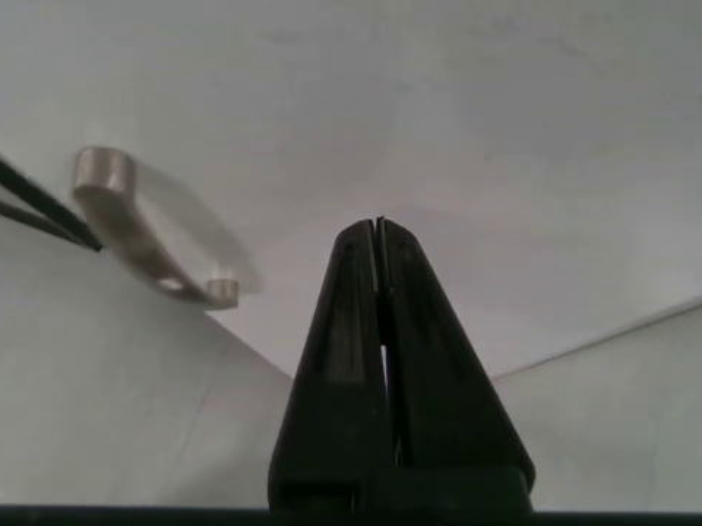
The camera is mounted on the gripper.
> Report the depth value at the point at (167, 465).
It's roughly 0.822 m from the lens.
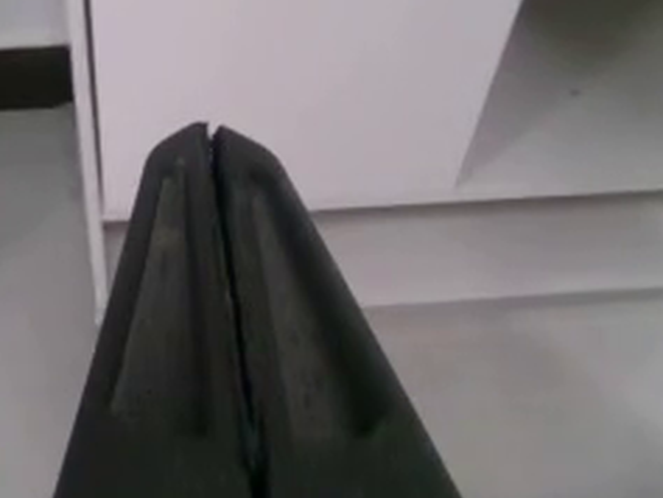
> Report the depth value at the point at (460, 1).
It's roughly 0.572 m from the lens.
